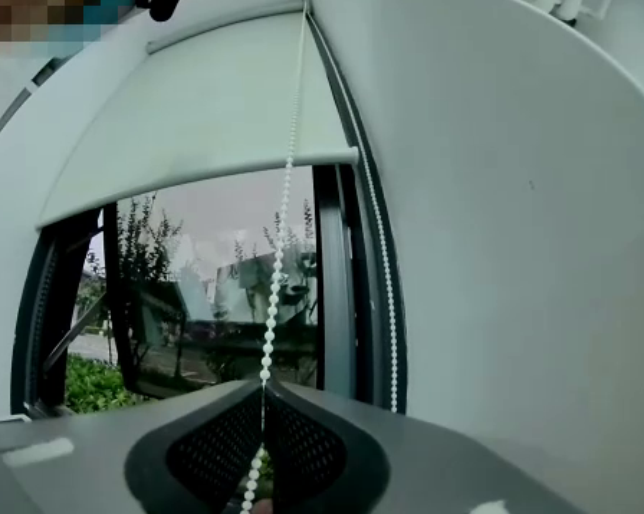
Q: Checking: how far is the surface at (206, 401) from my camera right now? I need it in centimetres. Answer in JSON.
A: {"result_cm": 6.4}
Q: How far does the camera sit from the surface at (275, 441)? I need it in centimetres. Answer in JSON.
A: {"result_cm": 8.1}
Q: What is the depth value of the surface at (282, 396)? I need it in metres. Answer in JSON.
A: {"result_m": 0.081}
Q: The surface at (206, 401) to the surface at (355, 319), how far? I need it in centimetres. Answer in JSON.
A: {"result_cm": 22.2}
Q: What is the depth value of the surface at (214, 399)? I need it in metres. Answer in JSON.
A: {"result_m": 0.067}
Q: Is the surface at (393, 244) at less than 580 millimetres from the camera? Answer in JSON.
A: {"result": true}
